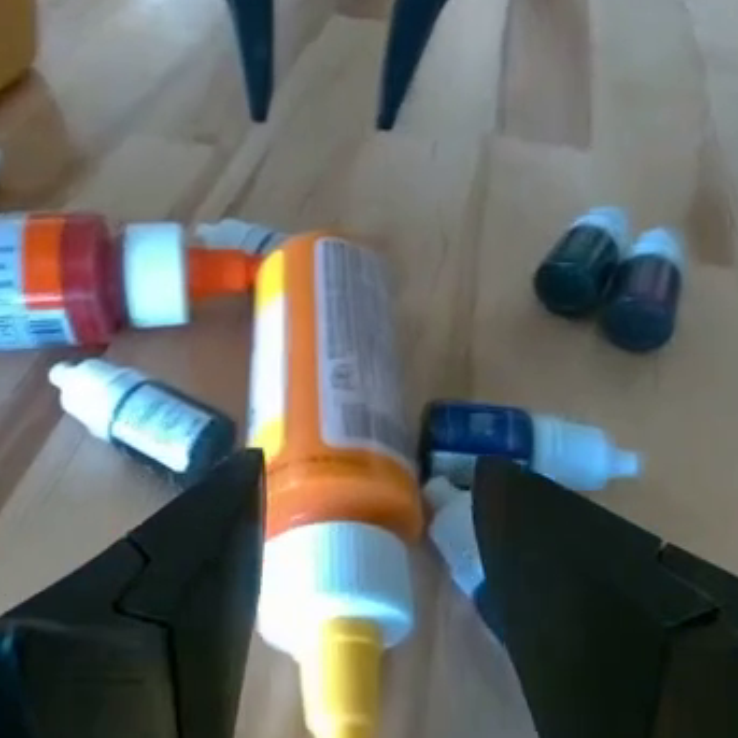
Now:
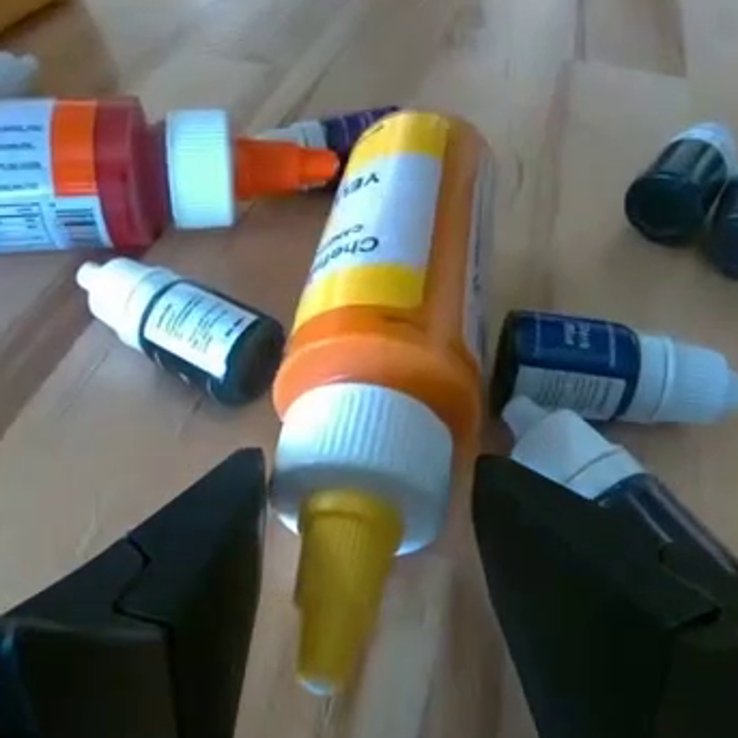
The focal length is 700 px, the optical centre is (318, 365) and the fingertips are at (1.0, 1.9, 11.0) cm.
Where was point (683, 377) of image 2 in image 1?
[569, 454]
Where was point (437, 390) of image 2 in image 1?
[387, 512]
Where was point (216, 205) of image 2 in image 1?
[171, 310]
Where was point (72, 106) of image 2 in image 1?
[40, 224]
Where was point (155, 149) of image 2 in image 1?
[116, 260]
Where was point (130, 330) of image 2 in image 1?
[99, 426]
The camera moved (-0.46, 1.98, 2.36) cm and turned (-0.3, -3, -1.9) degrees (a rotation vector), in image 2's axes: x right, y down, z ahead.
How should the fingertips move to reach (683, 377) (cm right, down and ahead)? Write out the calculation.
Match in image 1: (569, 454)
Lens distortion: small
Without the rotation = (569, 454) rotated by (0.3, 3, 1.9) degrees = (608, 461)
Parallax in y = 461 - 377 = 84 px
Pixels from centre = 461 - 365 = 96 px
Depth = (focal length * move down - pixels from centre * move ahead) / parallax = (700 * 1.98 - 96 * 2.36) / 84 = (1386 - 226.56) / 84 = 1159.44 / 84 = 13.8 cm
Right of the camera = (x - centre x) * depth / focal length = (683 - 318) * 13.8 / 700 = 7.2 cm
Down from the camera = (y - centre y) * depth / focal length = (377 - 365) * 13.8 / 700 = 0.2 cm
Offset = (right, down, depth) - fingertips = (7.2, 0.2, 13.8) - (1.0, 1.9, 11.0) = (6.2, -1.7, 2.8) cm
Between the fingers? no
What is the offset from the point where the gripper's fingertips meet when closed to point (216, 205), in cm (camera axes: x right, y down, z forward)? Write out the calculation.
Match in image 1: (171, 310)
Lens distortion: small
Without the rotation = (171, 310) rotated by (0.3, 3, 1.9) degrees = (211, 303)
Parallax in y = 303 - 205 = 98 px
Pixels from centre = 303 - 365 = -62 px
Depth = (focal length * move down - pixels from centre * move ahead) / parallax = (700 * 1.98 - (-62) * 2.36) / 98 = (1386 - (-146.32)) / 98 = 1532.32 / 98 = 15.6 cm
Right of the camera = (x - centre x) * depth / focal length = (216 - 318) * 15.6 / 700 = -2.3 cm
Down from the camera = (y - centre y) * depth / focal length = (205 - 365) * 15.6 / 700 = -3.6 cm
Offset = (right, down, depth) - fingertips = (-2.3, -3.6, 15.6) - (1.0, 1.9, 11.0) = (-3.3, -5.5, 4.6) cm
Between the fingers? no
